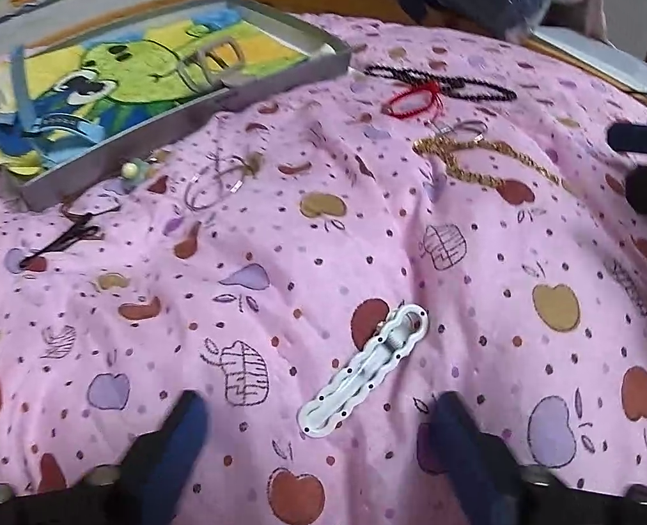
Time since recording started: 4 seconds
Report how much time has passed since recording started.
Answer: 4 seconds have passed since recording started.
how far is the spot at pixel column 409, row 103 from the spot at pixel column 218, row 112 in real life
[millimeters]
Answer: 156 mm
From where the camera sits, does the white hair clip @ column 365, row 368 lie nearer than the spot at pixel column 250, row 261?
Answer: yes
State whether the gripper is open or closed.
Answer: The gripper is open, with its two fingers spread apart.
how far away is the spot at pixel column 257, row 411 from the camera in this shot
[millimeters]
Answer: 113 mm
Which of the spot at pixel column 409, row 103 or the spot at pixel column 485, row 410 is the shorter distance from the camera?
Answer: the spot at pixel column 485, row 410
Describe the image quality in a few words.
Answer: Soft, slightly blurry, evenly lit
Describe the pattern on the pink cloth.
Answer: The pink cloth is printed with fruit-like shapes, leaves and small scattered dots.
